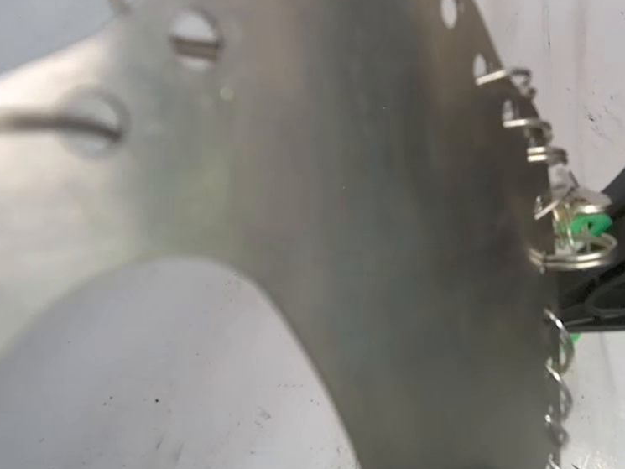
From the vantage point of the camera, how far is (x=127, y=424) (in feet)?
0.782

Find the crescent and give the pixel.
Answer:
[319, 150]

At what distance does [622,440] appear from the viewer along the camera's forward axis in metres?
0.253

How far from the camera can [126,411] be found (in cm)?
24.0

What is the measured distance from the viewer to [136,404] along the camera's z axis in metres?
0.240

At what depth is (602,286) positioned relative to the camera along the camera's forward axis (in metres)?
0.127
